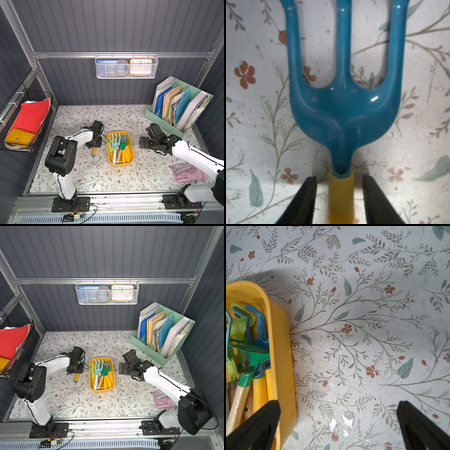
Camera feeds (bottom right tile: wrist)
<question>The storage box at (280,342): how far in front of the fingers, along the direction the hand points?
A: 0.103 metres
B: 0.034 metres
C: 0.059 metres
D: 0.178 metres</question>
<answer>A</answer>
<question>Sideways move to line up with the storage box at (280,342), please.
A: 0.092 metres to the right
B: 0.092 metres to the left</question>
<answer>B</answer>
